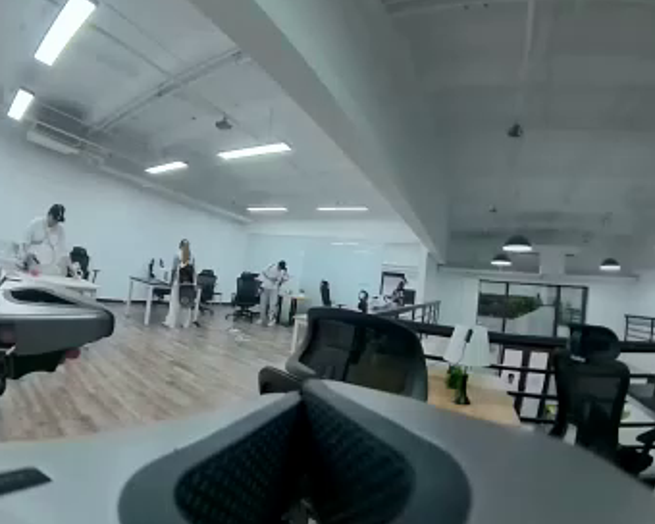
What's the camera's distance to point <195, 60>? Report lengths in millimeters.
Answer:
2502
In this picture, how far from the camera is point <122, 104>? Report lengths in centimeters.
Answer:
338.3
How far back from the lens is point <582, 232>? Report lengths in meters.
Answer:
5.362
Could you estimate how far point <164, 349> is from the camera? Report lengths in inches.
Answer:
135.3
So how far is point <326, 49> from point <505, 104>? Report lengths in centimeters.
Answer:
275.7
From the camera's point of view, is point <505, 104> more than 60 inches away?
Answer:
yes
